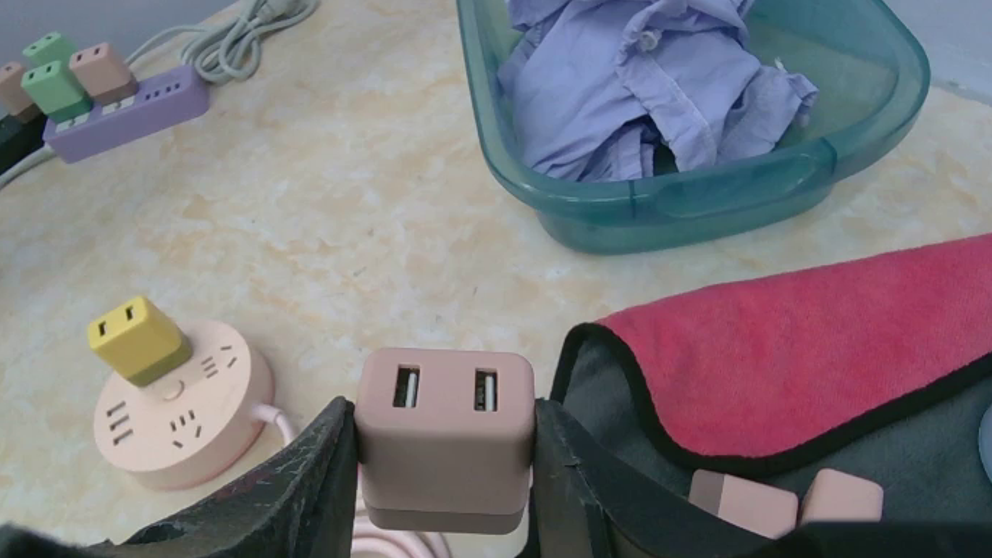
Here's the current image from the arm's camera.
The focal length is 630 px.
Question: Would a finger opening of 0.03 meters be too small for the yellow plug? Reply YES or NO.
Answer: YES

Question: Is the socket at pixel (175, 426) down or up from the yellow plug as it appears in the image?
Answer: down

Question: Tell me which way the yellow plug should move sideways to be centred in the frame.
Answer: right

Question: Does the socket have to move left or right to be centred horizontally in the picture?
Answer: right

